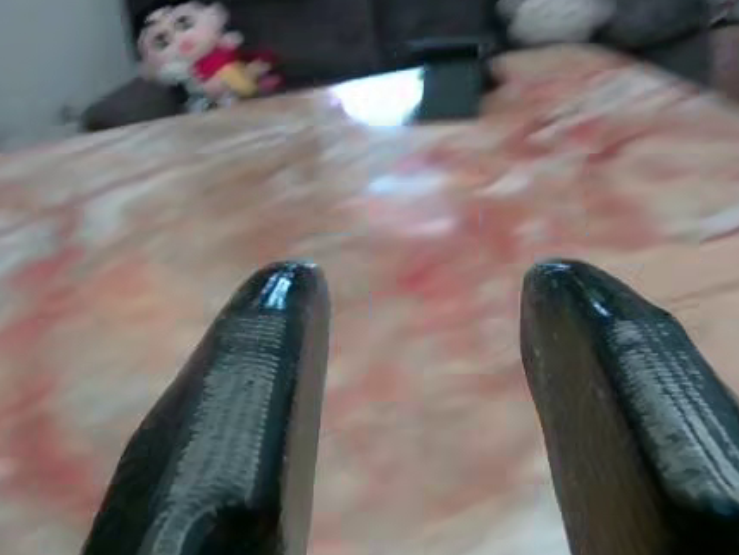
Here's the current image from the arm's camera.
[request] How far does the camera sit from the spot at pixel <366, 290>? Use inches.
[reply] 15.0 inches
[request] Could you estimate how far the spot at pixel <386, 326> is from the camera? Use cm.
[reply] 34.5 centimeters
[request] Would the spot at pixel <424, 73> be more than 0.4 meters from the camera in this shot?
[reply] Yes
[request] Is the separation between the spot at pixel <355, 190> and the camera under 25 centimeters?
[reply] No
